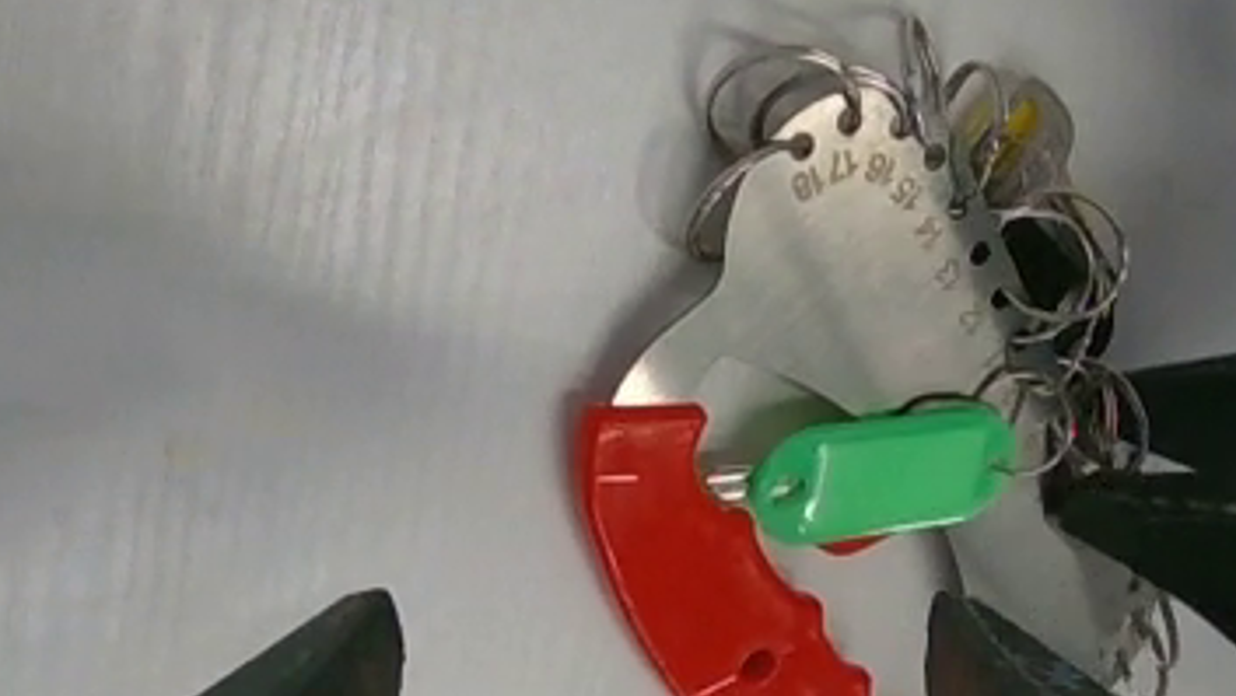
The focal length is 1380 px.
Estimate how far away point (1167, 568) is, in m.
0.240
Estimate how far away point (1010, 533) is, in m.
0.255
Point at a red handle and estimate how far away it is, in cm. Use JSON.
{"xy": [719, 617], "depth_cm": 22.4}
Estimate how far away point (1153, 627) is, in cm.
29.4
